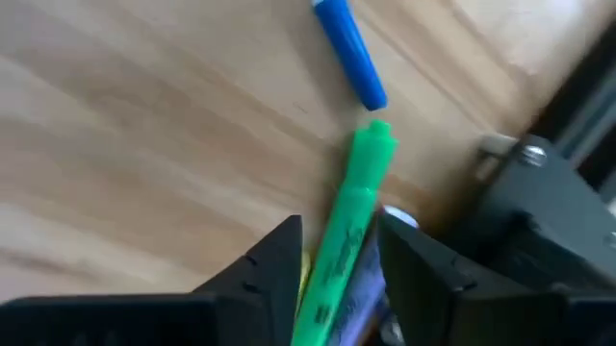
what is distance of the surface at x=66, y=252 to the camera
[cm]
12.7 cm

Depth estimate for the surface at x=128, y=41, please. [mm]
110 mm

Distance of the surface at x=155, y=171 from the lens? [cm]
12.8 cm

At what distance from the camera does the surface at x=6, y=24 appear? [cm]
9.9 cm

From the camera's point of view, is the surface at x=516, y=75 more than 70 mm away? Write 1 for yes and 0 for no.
1

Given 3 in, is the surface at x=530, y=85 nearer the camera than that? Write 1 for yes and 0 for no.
0

